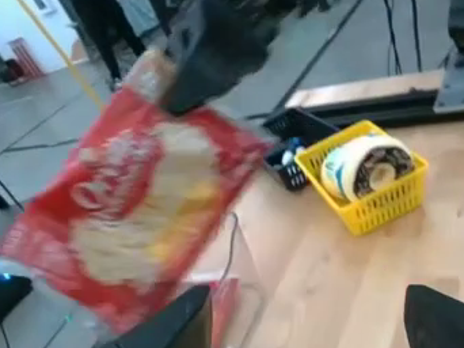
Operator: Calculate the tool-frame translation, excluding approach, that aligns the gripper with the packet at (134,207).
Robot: Left 3.8 inches, then down 1.3 inches.
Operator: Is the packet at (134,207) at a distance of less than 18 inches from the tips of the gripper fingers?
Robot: Yes.
